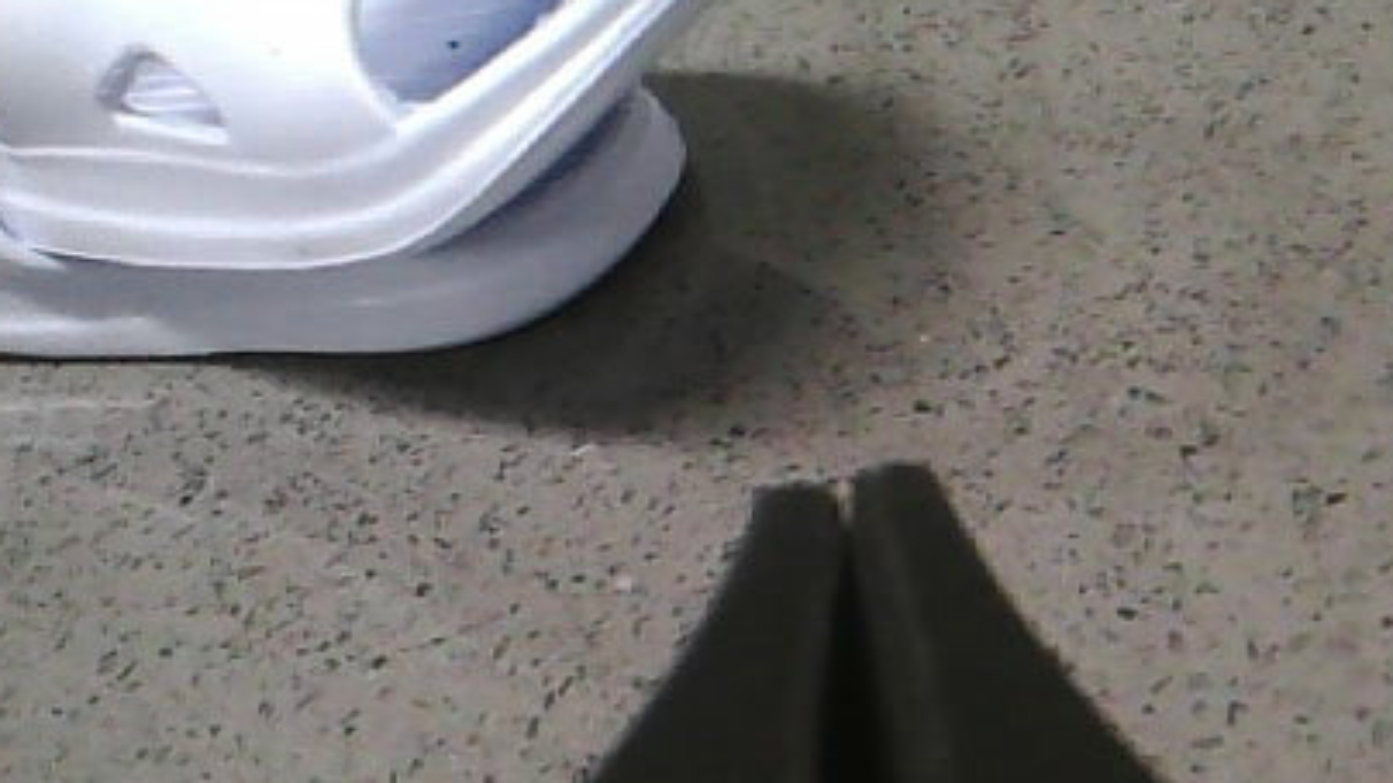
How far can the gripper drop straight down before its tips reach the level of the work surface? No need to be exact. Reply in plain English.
The tips are 0.10 metres up.
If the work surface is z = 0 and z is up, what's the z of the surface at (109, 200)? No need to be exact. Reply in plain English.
It's 0.05 metres up.
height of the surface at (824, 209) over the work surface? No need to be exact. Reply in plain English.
It's 0.00 metres up.
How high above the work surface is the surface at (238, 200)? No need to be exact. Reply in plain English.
Its height is 0.05 metres.
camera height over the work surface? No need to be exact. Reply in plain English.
It's 0.20 metres up.
